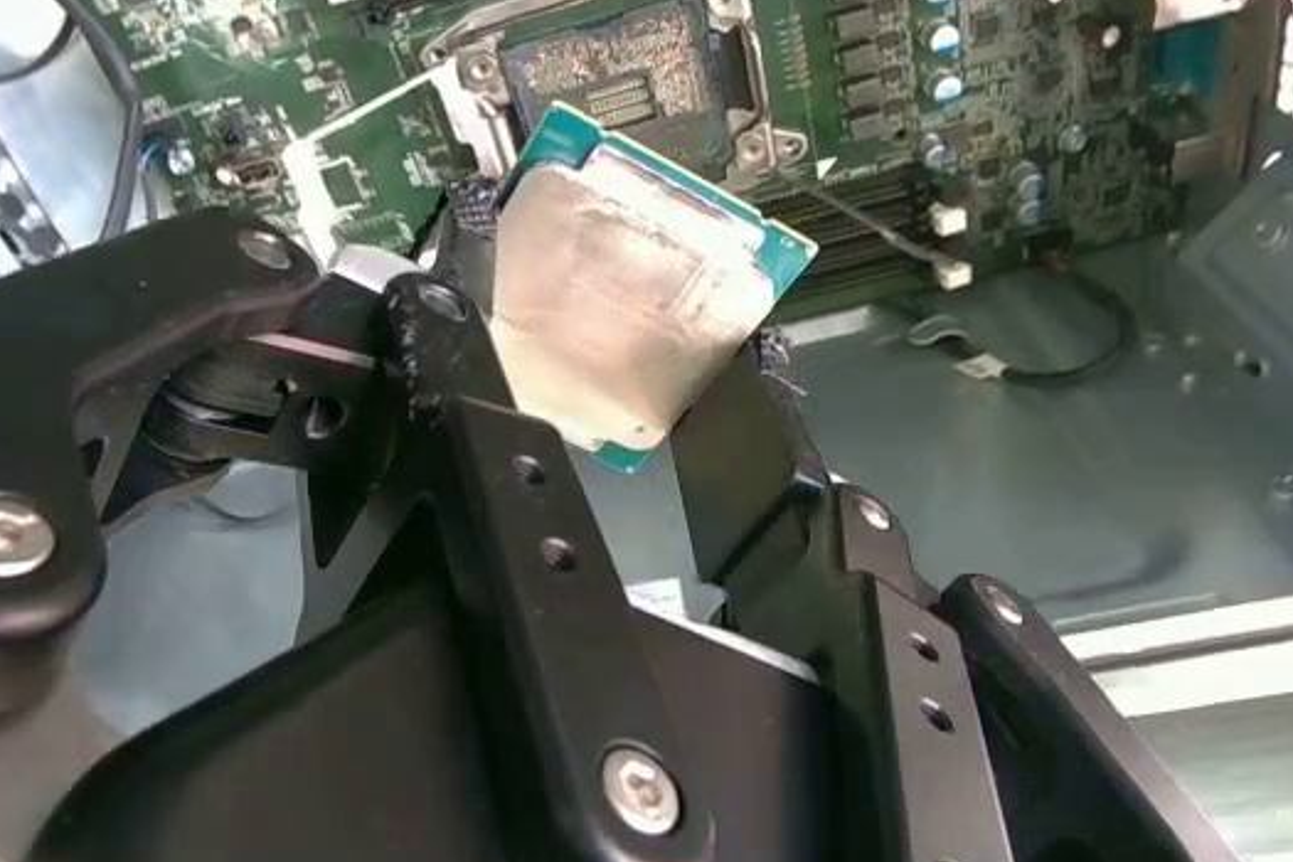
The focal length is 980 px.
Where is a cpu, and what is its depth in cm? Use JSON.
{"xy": [621, 289], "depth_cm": 14.4}
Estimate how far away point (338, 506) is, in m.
0.108
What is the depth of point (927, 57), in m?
0.280
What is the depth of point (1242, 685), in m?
0.205
